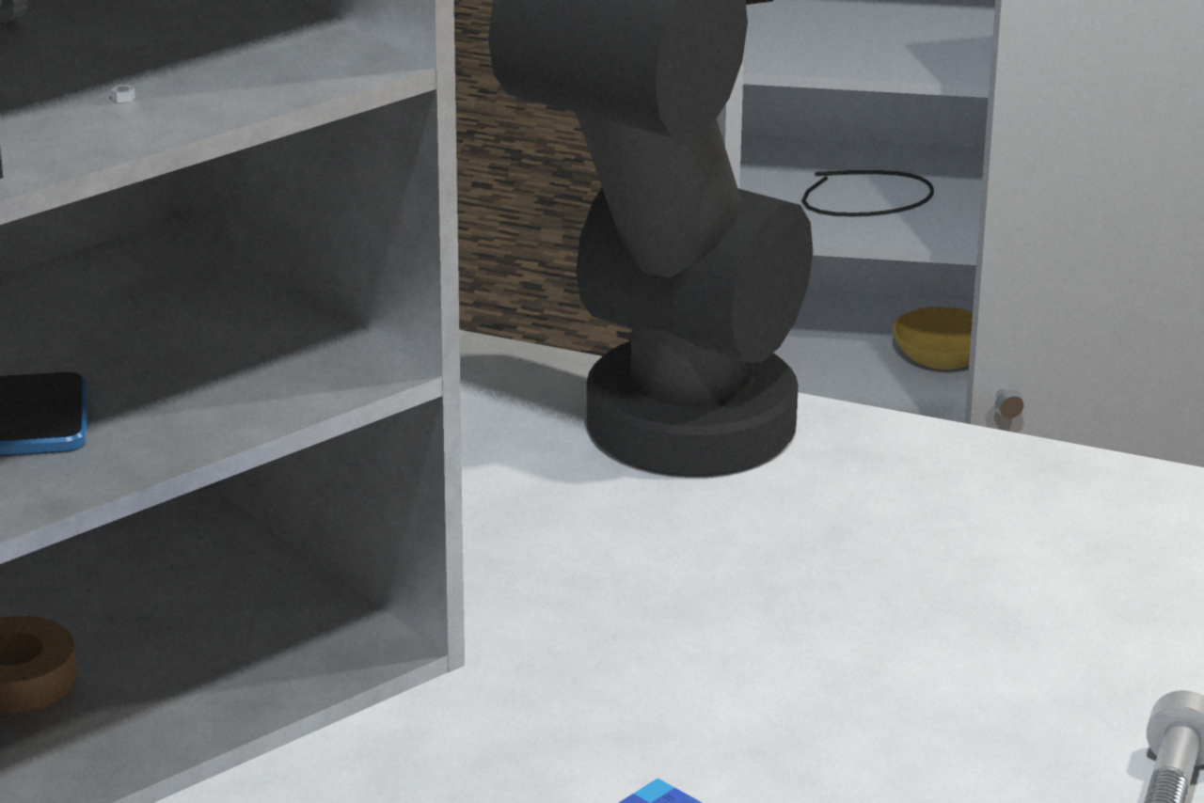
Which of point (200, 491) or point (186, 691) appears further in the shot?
point (200, 491)

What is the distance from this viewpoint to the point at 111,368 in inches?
64.12

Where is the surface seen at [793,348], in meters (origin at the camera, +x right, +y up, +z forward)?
(0.196, 0.055, 3.218)

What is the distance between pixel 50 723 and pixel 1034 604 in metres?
0.55

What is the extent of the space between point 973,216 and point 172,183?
4.758 ft

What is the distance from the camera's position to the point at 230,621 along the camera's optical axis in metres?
1.74

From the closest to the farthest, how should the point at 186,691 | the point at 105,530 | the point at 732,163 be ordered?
1. the point at 186,691
2. the point at 105,530
3. the point at 732,163

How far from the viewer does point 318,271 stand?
1.69 m

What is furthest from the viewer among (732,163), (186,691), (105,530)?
(732,163)

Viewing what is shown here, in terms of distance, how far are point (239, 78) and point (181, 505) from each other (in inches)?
15.42

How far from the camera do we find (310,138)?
1651mm

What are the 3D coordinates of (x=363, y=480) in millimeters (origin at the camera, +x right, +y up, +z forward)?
(-131, -43, 1719)

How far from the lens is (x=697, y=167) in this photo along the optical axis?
178.9cm

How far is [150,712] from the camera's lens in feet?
5.44

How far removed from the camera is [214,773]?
1.63 metres

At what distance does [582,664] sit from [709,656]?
0.07m

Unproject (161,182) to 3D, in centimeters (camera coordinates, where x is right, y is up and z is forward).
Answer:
(-24.9, 12.3, 176.9)

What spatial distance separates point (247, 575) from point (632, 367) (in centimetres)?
29.1

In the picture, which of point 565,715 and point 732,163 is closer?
point 565,715

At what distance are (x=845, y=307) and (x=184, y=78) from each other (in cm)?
183.4

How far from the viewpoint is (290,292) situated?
1.71m

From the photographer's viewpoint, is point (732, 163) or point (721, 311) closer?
point (721, 311)

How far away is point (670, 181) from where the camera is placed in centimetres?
178.5
